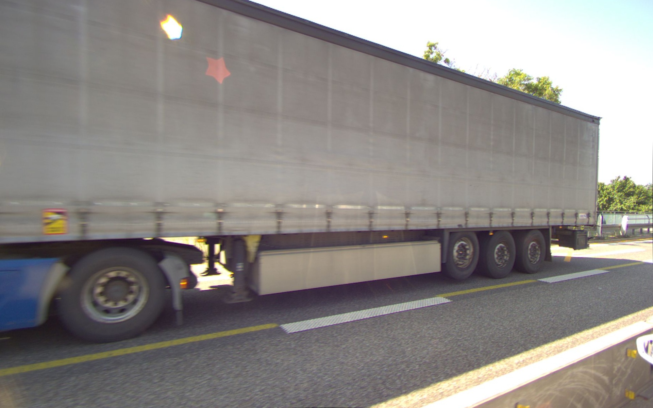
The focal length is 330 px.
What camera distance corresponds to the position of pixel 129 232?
3.62 meters

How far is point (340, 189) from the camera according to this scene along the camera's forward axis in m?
5.04

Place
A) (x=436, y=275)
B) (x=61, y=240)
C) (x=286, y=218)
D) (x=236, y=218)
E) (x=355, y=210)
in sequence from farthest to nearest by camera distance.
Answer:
(x=436, y=275)
(x=355, y=210)
(x=286, y=218)
(x=236, y=218)
(x=61, y=240)

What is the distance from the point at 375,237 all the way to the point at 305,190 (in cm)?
198

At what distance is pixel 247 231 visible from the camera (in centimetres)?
429

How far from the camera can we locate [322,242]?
554cm

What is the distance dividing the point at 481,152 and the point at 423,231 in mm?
1941

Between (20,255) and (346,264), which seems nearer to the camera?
(20,255)

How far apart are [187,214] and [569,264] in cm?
964

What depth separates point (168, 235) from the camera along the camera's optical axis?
3835 mm

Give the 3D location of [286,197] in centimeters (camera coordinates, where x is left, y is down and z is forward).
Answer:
(58, -13, 458)

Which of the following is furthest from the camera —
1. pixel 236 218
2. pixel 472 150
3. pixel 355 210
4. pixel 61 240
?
pixel 472 150

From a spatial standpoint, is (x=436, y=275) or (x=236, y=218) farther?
(x=436, y=275)

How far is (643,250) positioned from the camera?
1220 cm

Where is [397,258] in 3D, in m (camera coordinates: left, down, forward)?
(-1.18, 0.86, 5.77)

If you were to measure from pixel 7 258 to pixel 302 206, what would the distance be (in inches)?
123

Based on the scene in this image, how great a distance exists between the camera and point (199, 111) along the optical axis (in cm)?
397

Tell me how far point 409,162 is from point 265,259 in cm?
297

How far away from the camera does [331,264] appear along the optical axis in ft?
16.5

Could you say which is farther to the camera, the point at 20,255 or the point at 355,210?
the point at 355,210

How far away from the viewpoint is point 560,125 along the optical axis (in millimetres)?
8498

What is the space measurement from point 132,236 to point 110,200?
43 centimetres

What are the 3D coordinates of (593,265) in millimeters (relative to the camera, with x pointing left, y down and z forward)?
(-6972, 1496, 8823)
